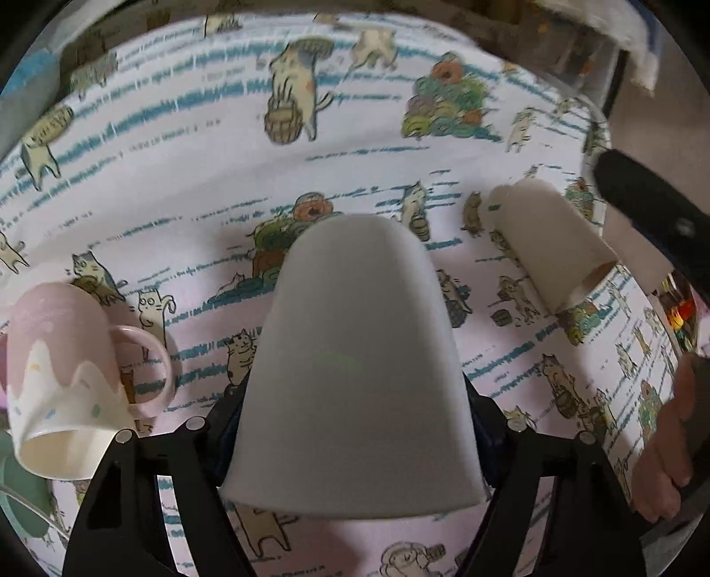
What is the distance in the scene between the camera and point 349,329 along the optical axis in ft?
0.288

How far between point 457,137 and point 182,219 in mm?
188

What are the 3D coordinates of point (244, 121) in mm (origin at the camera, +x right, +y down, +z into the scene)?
(-51, -81, 101)

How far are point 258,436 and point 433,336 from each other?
0.224ft

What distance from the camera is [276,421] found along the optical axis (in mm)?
74

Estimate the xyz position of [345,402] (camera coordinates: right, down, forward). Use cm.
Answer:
(-0.2, 3.2, 7.8)

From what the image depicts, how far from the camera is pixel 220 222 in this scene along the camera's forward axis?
0.469ft

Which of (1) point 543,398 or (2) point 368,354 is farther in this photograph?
(1) point 543,398

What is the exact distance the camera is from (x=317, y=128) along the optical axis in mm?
121

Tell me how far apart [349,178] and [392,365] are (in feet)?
0.402

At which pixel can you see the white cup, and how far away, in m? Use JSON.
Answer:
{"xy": [355, 377], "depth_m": 0.082}

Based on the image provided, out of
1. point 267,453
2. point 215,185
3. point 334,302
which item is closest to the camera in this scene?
point 267,453

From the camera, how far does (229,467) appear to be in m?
0.066

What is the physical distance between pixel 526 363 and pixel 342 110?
194 millimetres

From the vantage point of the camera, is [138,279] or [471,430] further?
[138,279]

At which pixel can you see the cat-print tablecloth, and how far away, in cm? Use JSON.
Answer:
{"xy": [178, 187], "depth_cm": 11.0}

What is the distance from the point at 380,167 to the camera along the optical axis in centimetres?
16.2

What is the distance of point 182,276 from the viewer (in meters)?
0.158

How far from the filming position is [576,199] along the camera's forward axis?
0.944 feet
